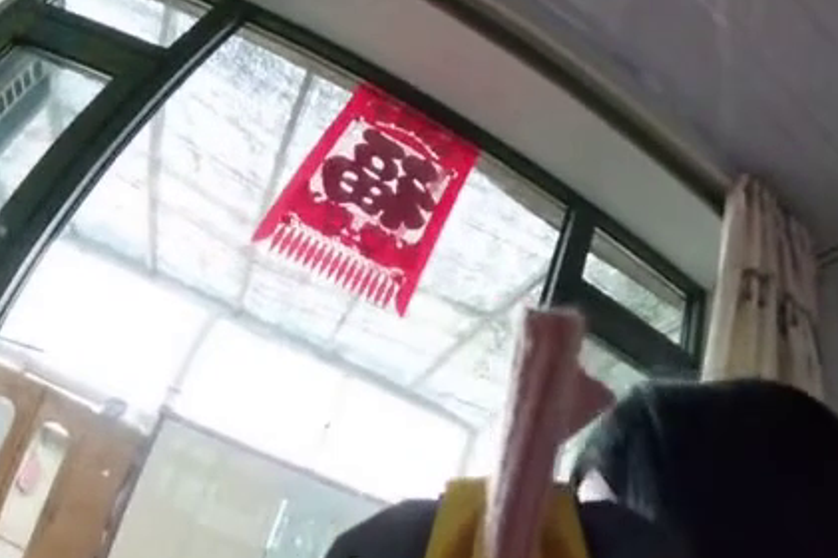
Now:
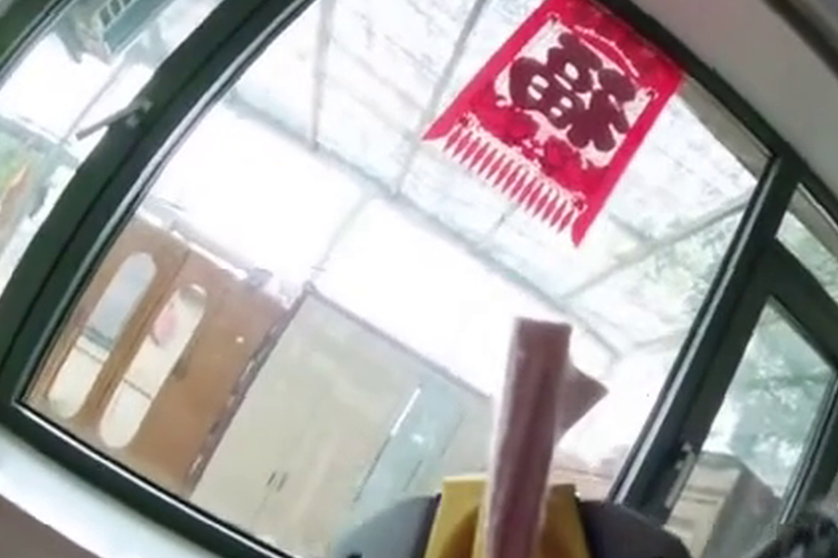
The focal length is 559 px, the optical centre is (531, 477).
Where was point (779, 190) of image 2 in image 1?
[578, 237]
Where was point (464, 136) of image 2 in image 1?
[287, 234]
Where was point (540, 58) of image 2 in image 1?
[348, 155]
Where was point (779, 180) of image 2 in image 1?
[576, 228]
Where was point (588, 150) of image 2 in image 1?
[400, 231]
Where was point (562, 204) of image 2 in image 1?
[382, 281]
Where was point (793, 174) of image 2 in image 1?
[589, 221]
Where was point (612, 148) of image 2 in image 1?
[421, 226]
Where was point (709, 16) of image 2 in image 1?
[493, 96]
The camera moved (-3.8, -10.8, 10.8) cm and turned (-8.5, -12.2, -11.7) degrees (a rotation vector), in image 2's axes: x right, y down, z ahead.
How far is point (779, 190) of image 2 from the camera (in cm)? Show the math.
Match in image 1: (578, 237)
Lens distortion: too large to triangulate
Estimated depth ~ 137.1 cm
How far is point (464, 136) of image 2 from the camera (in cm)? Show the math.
Match in image 1: (287, 234)
Lens distortion: too large to triangulate
Estimated depth ~ 114.1 cm
